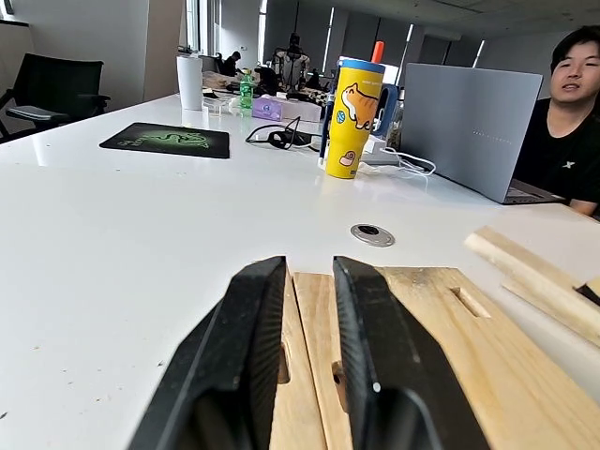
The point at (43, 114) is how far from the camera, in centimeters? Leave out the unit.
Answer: 97.6
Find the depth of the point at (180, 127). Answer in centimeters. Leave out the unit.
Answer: 78.7
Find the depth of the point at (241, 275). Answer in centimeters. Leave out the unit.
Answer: 8.0
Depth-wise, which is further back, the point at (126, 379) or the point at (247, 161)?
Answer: point at (247, 161)
